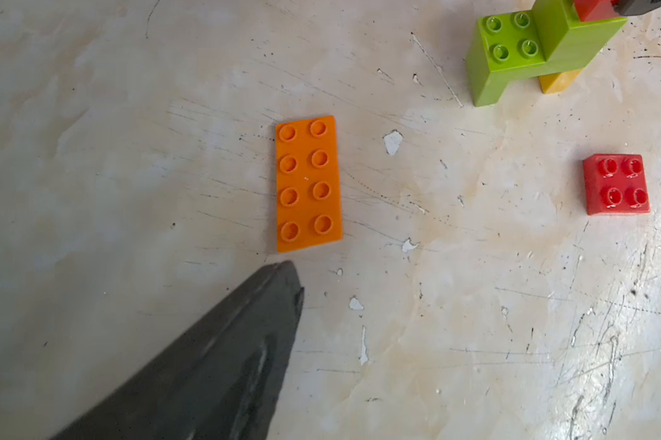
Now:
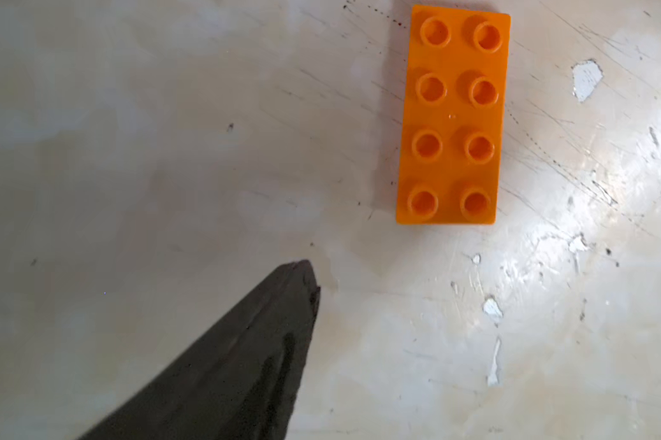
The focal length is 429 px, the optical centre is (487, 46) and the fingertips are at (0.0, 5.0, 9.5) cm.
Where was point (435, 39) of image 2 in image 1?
[288, 137]
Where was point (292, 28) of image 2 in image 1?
[209, 158]
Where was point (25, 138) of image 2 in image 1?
[48, 262]
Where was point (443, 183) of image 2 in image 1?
[302, 217]
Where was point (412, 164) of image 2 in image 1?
[282, 210]
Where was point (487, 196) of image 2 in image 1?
[331, 218]
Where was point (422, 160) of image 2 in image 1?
[287, 206]
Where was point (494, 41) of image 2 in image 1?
[324, 129]
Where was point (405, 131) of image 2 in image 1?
[277, 195]
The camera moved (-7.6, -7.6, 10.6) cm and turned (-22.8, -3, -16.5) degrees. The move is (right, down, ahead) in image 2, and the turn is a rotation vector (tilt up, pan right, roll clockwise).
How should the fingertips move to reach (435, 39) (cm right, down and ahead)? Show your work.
In image 1: (288, 137)
Lens distortion: small
Without the rotation = (288, 137) rotated by (22.8, 3, 16.5) degrees = (318, -91)
Disparity in y = -91 − 39 = -130 px
Pixels from centre = -91 − 46 = -137 px
Depth = (focal length × move down − pixels from centre × move ahead) / disparity = (429 × (-7.6) − (-137) × 10.6) / (-130) = (-3260.4 − (-1452.2)) / (-130) = -1808.2 / (-130) = 13.9 cm
Right of the camera = (x − centre x) × depth / focal length = (435 − 487) × 13.9 / 429 = -1.7 cm
Down from the camera = (y − centre y) × depth / focal length = (39 − 46) × 13.9 / 429 = -0.2 cm
From the fingertips = (right, down, depth) − fingertips = (-1.7, -0.2, 13.9) − (0.0, 5.0, 9.5) = (-1.7, -5.2, 4.4) cm
Is that point where the fingertips would close? no
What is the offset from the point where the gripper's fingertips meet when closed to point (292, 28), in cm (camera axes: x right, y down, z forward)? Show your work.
In image 1: (209, 158)
Lens distortion: small, but non-square pixels can throw off triangulation
Depth ≈ 13.3 cm
Right of the camera = (x − centre x) × depth / focal length = (292 − 487) × 13.3 / 429 = -6.0 cm
Down from the camera = (y − centre y) × depth / focal length = (28 − 46) × 13.3 / 429 = -0.6 cm
From the fingertips = (right, down, depth) − fingertips = (-6.0, -0.6, 13.3) − (0.0, 5.0, 9.5) = (-6.0, -5.6, 3.8) cm
Is that point where the fingertips would close? no
